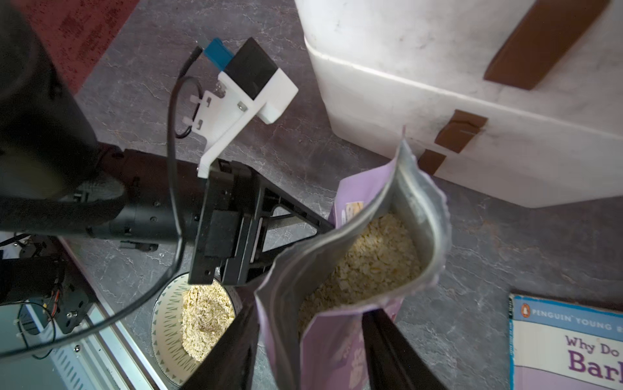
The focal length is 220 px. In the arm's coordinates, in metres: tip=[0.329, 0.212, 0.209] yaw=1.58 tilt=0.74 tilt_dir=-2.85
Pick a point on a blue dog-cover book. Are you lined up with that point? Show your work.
Blue dog-cover book: at (566, 344)
Where the gripper would land, going straight down: (346, 271)
Offset right in the picture ≈ 0.211 m
Offset up in the picture ≈ -0.057 m
Picture right, in the arm's axes = (cos(yaw), sin(yaw)) = (cos(1.58), sin(1.58)) = (-0.009, 1.000)
Picture up, in the arm's axes = (-sin(yaw), cos(yaw)) = (-1.000, -0.009)
Move = offset right × picture right + offset up × picture up = 0.211 × (-0.009, 1.000) + (-0.057) × (-1.000, -0.009) = (0.055, 0.212) m
Target = tip + move = (0.329, 0.212) + (0.055, 0.212) = (0.384, 0.424) m
Length of the move = √(0.055² + 0.212²) = 0.219 m
Lined up (within 0.02 m)? 0.219 ≥ 0.02, so no
